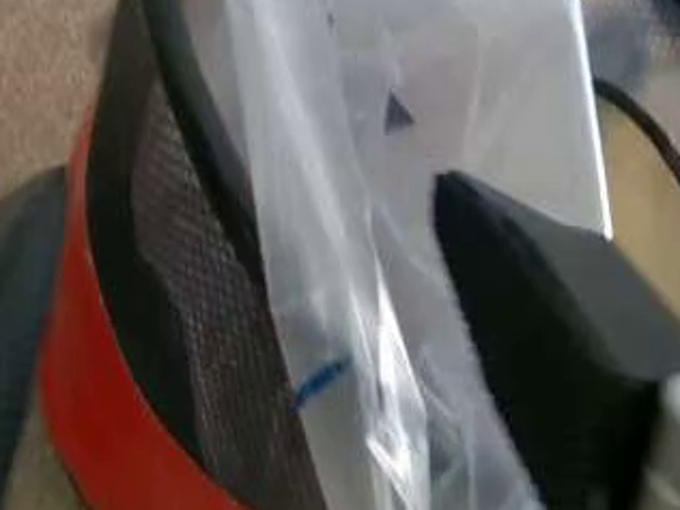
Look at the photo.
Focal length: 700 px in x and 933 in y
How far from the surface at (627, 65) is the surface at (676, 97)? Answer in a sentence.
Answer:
The actual distance between the surface at (676, 97) and the surface at (627, 65) is close to 1.9 centimeters.
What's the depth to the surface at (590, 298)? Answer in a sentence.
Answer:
From where the picture was taken, the surface at (590, 298) is about 10.8 centimeters away.
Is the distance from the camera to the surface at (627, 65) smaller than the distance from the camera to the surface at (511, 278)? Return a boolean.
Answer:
False
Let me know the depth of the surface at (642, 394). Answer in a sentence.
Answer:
The surface at (642, 394) has a depth from the camera of 9.7 centimeters.
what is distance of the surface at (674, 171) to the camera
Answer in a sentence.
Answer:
The surface at (674, 171) appears at a camera distance of 28.2 centimeters.
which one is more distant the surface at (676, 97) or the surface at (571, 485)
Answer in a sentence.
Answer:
Of the surface at (676, 97) and the surface at (571, 485), the more distant from the viewpoint is the surface at (676, 97).
